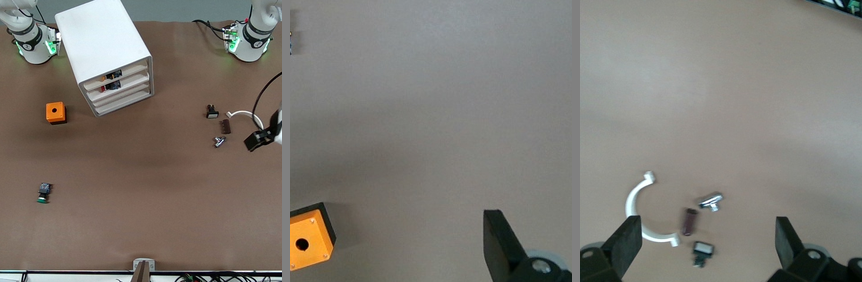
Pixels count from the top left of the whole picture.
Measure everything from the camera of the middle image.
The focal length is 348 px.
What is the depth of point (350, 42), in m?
0.600
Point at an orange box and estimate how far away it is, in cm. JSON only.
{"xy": [306, 237], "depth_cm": 57.2}
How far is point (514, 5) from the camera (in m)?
0.595
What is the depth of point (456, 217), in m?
0.636
